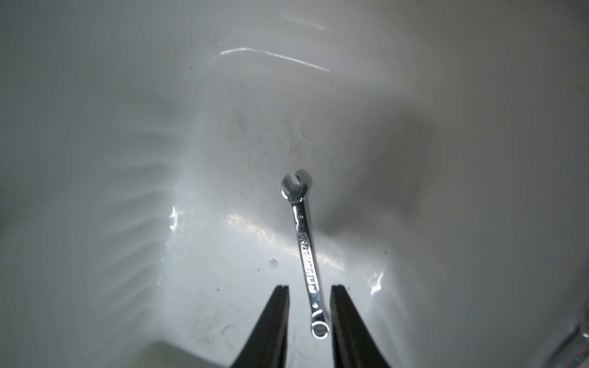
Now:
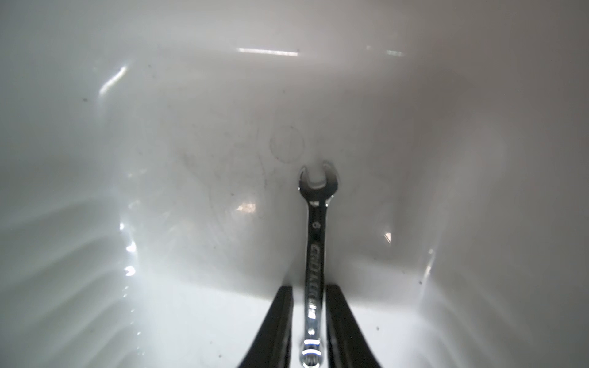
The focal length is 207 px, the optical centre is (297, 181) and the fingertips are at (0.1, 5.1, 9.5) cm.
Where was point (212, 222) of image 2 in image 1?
[246, 171]
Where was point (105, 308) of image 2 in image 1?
[156, 215]
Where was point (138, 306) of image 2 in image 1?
[173, 226]
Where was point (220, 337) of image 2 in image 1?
[223, 271]
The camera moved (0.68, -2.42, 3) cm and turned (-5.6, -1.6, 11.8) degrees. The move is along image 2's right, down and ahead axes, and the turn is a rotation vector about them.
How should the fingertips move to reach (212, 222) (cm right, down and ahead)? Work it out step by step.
Match in image 1: (246, 171)
Lens distortion: small
Corrected for the turn = (246, 171) rotated by (5.6, 1.6, -11.8) degrees = (249, 161)
Disparity in y = 161 - 222 = -61 px
Pixels from centre = 161 - 181 = -20 px
Depth = (focal length * move down - pixels from centre * move ahead) / disparity = (207 * (-2.42) - (-20) * 3) / (-61) = (-500.94 - (-60)) / (-61) = -440.94 / (-61) = 7.2 cm
Right of the camera = (x - centre x) * depth / focal length = (212 - 297) * 7.2 / 207 = -3.0 cm
Down from the camera = (y - centre y) * depth / focal length = (222 - 181) * 7.2 / 207 = 1.4 cm
From the fingertips = (right, down, depth) - fingertips = (-3.0, 1.4, 7.2) - (0.1, 5.1, 9.5) = (-3.1, -3.7, -2.3) cm
Would closing now pinch that exact spot? no
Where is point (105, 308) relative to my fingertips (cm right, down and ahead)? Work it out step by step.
Match in image 1: (156, 215)
Lens distortion: small
Corrected for the turn = (156, 215) rotated by (5.6, 1.6, -11.8) degrees = (174, 221)
Disparity in y = 221 - 308 = -87 px
Pixels from centre = 221 - 181 = 40 px
Depth = (focal length * move down - pixels from centre * move ahead) / disparity = (207 * (-2.42) - 40 * 3) / (-87) = (-500.94 - 120) / (-87) = -620.94 / (-87) = 7.1 cm
Right of the camera ~ -6.7 cm
Down from the camera ~ 4.1 cm
From the fingertips = (right, down, depth) - fingertips = (-6.7, 4.1, 7.1) - (0.1, 5.1, 9.5) = (-6.8, -1.0, -2.4) cm
Would closing now pinch that exact spot? no
